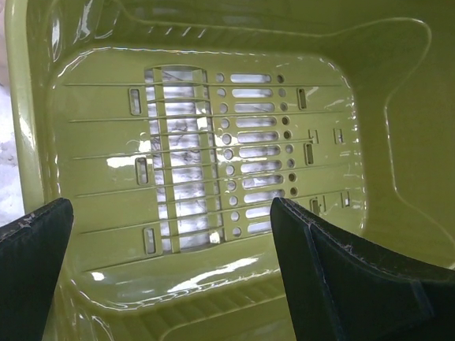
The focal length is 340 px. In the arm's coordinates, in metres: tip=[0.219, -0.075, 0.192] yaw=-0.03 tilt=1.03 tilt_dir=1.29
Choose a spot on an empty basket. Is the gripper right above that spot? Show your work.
Empty basket: pixel (33, 87)
Spot straight below the gripper: (106, 202)
Gap right in the image ≈ -0.059 m
Gap up in the image ≈ 0.051 m
Image right, in the arm's axes = (cos(yaw), sin(yaw)) = (cos(-0.03), sin(-0.03)) = (1.000, -0.030)
Image up, in the arm's axes = (-sin(yaw), cos(yaw)) = (0.030, 1.000)
Move = gap right × image right + gap up × image up = -0.059 × (1.000, -0.030) + 0.051 × (0.030, 1.000) = (-0.057, 0.053) m
Target = tip + move = (0.219, -0.075) + (-0.057, 0.053) = (0.162, -0.022) m
Distance to move = √((-0.057)² + 0.053²) = 0.078 m
Lined up (within 0.02 m)? 0.078 ≥ 0.02, so no
